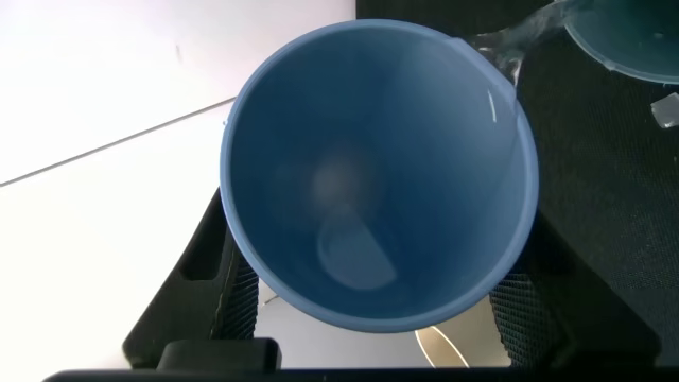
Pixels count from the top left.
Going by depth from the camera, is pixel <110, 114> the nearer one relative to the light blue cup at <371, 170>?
No.
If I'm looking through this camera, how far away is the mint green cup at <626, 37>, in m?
0.103m.
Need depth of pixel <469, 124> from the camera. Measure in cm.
9.4cm.
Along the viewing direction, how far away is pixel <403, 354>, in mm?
594mm.
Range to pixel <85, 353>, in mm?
567mm.
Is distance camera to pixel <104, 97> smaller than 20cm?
No.
